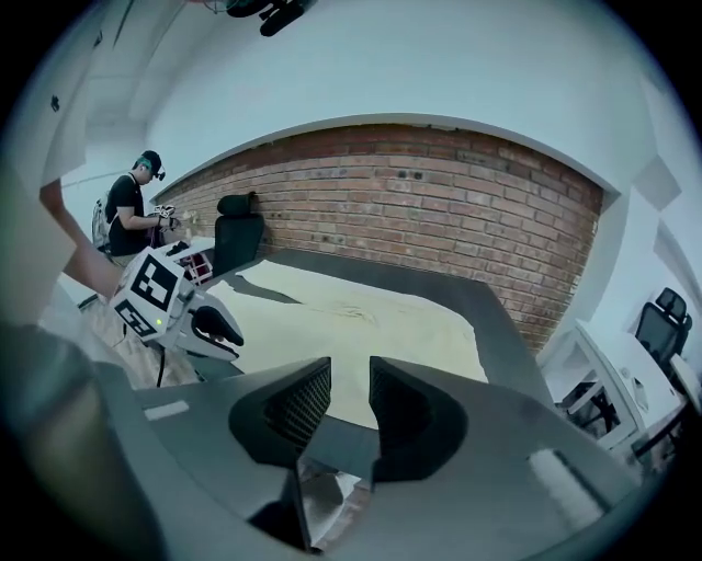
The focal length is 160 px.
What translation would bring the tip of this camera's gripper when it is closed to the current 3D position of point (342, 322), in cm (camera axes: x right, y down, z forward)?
(-0.8, 6.8, 32.0)

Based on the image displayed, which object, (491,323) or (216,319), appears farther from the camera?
(491,323)

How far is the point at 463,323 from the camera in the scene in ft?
1.318

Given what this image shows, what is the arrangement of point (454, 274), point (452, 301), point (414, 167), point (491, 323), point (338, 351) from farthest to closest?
point (454, 274)
point (414, 167)
point (452, 301)
point (491, 323)
point (338, 351)

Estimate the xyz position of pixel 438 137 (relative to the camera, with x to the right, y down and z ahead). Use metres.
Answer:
(0.389, -0.606, 0.538)

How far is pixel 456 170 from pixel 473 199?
148 millimetres

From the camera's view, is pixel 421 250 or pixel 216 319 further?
pixel 421 250

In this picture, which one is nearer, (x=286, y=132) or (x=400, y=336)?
(x=400, y=336)

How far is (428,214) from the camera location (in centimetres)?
69.0

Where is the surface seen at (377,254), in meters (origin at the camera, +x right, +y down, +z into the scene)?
(0.154, -0.116, 0.854)

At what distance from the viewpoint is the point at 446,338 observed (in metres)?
0.351

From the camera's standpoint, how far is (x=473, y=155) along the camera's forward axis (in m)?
0.512

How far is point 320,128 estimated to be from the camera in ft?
2.077

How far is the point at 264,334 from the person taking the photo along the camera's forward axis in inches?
14.85

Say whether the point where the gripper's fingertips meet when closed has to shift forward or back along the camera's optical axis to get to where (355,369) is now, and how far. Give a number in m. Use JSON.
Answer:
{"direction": "forward", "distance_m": 0.199}

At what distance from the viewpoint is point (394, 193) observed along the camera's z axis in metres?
0.709

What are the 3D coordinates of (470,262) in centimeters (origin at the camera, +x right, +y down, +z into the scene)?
(58.6, -7.0, 69.3)

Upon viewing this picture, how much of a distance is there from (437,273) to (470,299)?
240mm

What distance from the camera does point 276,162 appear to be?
850 mm

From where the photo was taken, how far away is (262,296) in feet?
1.728

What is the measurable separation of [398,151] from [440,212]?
33.4 centimetres

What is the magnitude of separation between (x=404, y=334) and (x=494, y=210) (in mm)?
699

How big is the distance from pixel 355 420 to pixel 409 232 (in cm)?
75.0

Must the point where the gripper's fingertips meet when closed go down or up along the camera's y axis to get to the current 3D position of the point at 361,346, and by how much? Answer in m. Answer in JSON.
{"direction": "down", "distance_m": 0.107}

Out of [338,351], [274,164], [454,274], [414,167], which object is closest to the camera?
[338,351]

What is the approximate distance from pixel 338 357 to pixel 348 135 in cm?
93.0

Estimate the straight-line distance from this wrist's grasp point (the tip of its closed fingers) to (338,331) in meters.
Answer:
0.305
